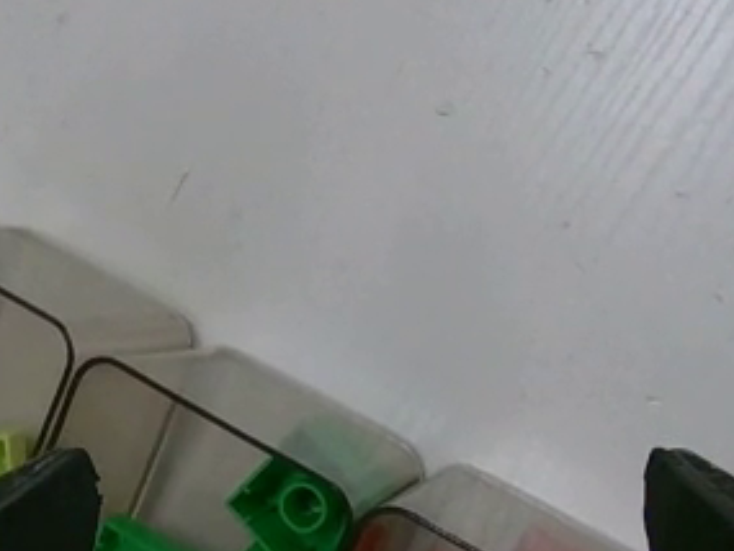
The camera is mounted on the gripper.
How far into the scene is the point at column 544, row 480, counting from the camera?
Answer: The range from the camera to the point at column 544, row 480 is 26.3 centimeters.
How far into the scene is the point at column 699, row 207, counting from the camera?
Answer: The range from the camera to the point at column 699, row 207 is 25.0 centimeters.
How far into the scene is the point at column 328, row 96, counting from the camera?
Answer: The range from the camera to the point at column 328, row 96 is 28.4 centimeters.
